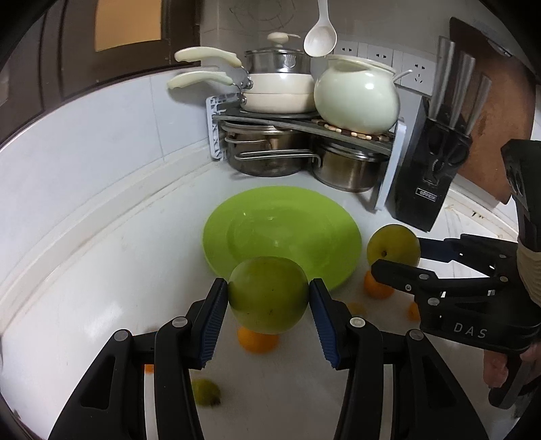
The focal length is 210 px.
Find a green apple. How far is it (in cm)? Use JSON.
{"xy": [267, 295], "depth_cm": 10.1}
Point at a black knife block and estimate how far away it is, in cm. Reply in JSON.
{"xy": [429, 176], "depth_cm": 26.2}
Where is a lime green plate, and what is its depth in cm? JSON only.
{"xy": [281, 234], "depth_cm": 29.9}
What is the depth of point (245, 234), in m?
0.298
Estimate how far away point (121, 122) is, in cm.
27.2
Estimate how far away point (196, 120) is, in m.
0.417
